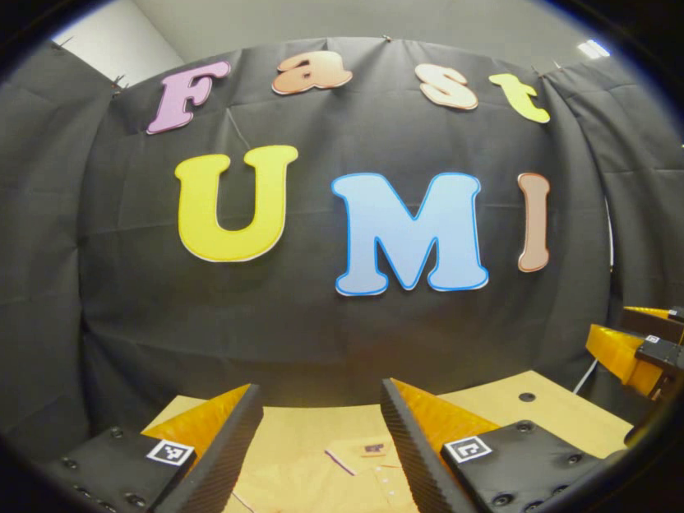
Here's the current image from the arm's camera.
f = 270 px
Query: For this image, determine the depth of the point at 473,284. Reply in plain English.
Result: The point at 473,284 sits about 41.3cm away.
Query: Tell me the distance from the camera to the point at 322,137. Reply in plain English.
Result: It's about 41.0cm away.
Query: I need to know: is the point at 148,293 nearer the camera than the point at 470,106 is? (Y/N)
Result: Y.
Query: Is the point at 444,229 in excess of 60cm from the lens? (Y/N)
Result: N.
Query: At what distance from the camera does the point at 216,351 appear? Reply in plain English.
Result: The camera is 36.8cm from the point at 216,351.
